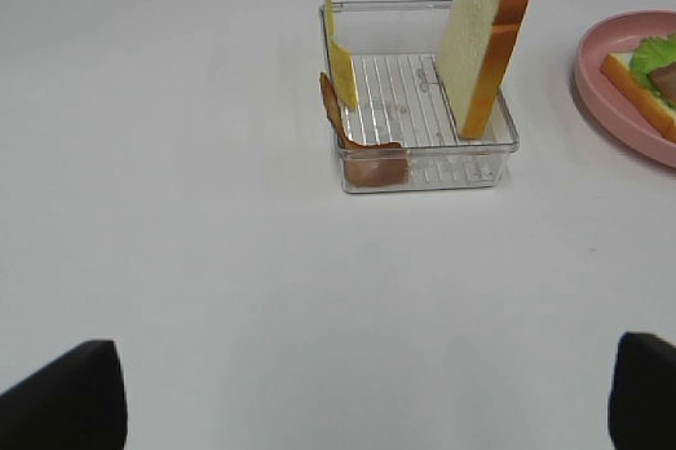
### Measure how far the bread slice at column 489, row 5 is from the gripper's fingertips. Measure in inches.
15.6 inches.

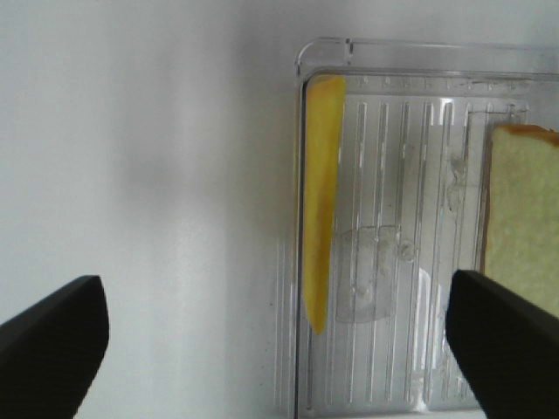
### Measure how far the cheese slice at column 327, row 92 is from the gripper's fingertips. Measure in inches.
2.8 inches.

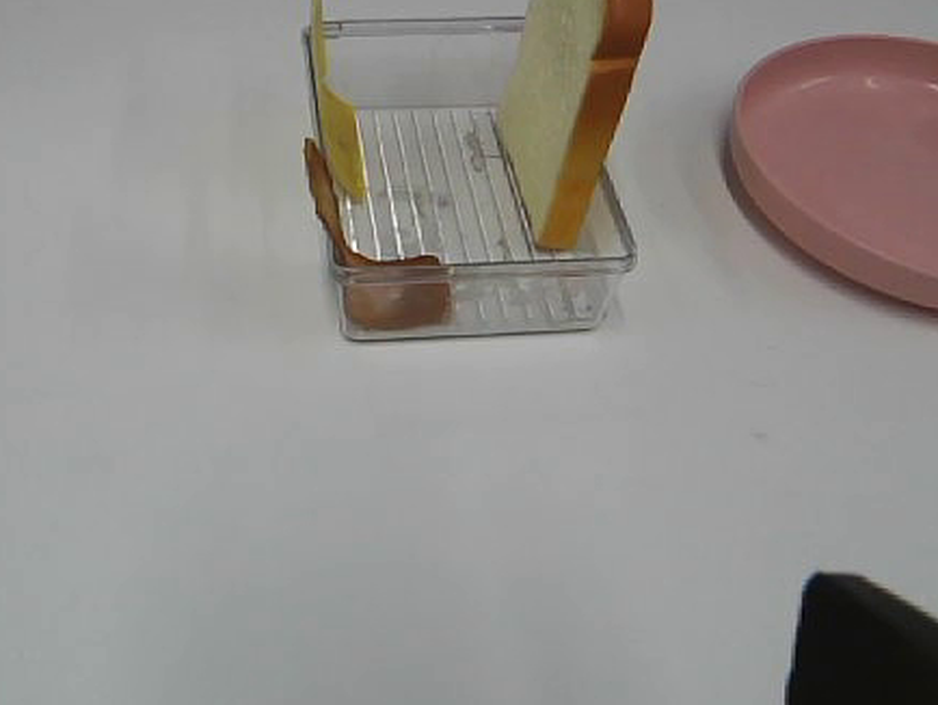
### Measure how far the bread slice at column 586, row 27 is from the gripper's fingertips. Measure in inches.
15.6 inches.

